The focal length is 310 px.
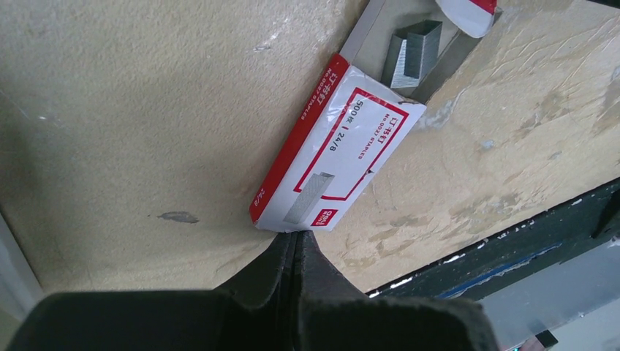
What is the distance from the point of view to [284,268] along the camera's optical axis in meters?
0.092

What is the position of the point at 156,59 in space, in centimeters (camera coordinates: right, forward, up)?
(-4.2, 8.3, 3.2)

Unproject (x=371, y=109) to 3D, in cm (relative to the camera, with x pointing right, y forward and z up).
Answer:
(1.9, 10.3, 2.3)

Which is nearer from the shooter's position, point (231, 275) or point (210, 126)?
point (210, 126)

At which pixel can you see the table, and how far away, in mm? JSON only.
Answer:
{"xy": [110, 110], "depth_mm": 88}

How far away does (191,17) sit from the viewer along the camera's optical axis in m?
0.080

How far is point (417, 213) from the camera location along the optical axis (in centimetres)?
18.2

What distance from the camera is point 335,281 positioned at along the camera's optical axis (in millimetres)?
81

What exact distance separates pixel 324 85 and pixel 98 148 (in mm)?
71

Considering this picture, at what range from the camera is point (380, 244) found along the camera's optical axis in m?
0.190

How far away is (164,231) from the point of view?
12.4 cm

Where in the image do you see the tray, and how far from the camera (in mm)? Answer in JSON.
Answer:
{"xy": [368, 26], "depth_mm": 94}

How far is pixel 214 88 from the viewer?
94 mm

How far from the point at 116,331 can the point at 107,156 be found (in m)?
0.081

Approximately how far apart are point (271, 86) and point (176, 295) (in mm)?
78

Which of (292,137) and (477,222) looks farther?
(477,222)

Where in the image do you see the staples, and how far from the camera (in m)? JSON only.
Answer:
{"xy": [413, 47], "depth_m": 0.098}

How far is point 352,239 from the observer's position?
0.176m

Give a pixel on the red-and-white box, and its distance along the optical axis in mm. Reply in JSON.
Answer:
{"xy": [329, 146], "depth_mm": 107}

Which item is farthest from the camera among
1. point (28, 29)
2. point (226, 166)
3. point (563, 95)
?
point (563, 95)

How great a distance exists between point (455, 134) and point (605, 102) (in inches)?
4.00
